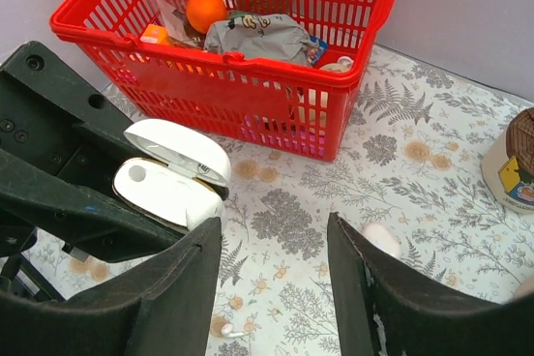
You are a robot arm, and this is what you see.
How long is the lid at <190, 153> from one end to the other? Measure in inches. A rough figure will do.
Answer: 2 inches.
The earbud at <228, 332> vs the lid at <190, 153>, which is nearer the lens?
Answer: The lid.
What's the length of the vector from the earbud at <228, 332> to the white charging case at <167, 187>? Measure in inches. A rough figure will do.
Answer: 16 inches.
